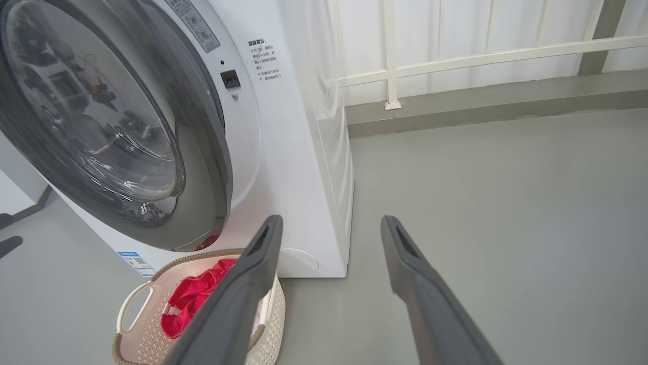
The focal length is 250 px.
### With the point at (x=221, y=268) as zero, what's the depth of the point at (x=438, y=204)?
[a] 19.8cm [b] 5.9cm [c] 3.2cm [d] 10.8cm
a

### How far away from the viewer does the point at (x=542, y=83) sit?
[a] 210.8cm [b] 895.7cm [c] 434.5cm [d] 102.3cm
d

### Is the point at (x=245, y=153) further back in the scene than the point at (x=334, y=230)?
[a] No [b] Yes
a

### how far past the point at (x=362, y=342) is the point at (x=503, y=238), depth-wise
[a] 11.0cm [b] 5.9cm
a

